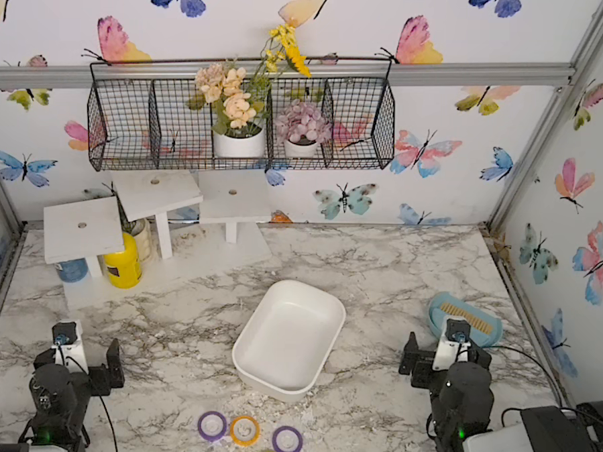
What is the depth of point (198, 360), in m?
1.003
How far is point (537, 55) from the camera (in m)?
0.947
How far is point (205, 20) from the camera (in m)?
0.905
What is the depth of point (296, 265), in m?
1.167
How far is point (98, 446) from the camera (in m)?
0.899
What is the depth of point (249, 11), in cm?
89.3
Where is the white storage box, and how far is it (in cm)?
(288, 343), 102.2 cm
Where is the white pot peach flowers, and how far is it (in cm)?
(235, 98), 82.0 cm
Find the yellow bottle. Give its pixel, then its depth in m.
(123, 269), 1.043 m
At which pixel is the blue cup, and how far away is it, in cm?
(75, 270), 107.7 cm
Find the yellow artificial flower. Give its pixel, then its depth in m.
(288, 47), 0.829 m
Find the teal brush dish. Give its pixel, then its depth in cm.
(485, 328), 103.9 cm
